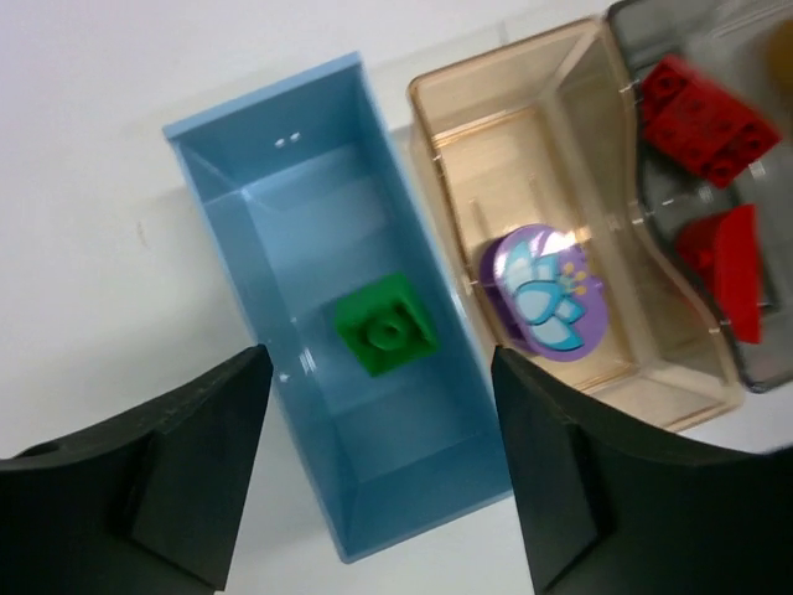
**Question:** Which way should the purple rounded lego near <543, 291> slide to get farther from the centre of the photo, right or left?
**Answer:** right

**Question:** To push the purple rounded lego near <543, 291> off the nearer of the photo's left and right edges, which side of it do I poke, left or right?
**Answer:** left

